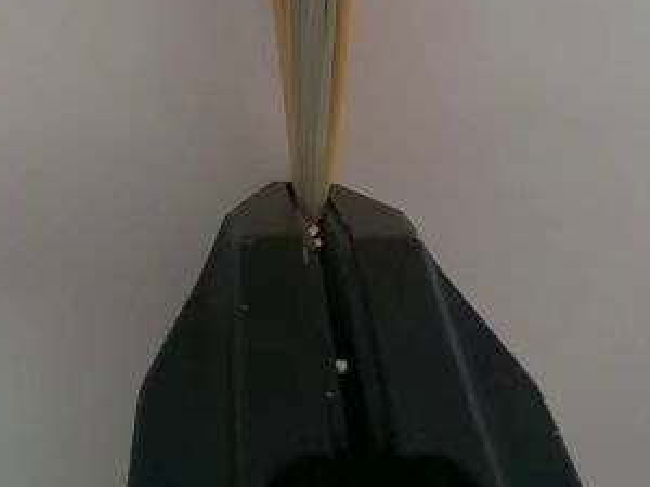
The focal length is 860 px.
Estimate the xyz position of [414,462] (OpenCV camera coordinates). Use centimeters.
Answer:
(0.6, 1.5, 6.3)

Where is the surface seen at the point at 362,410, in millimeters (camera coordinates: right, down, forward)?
(3, 13, 67)

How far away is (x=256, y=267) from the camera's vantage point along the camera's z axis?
7.6 cm

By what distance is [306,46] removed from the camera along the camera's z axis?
94mm

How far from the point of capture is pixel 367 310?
7.3cm

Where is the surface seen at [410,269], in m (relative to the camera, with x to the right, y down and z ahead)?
(0.007, 0.002, 0.077)

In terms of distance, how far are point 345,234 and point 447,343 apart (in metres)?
0.016

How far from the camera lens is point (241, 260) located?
0.251 ft

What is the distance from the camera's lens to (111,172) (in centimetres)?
10.7

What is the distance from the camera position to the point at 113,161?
10.8 centimetres

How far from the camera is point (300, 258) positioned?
78 mm

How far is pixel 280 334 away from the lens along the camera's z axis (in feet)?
0.229

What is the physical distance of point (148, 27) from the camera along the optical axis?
0.357ft
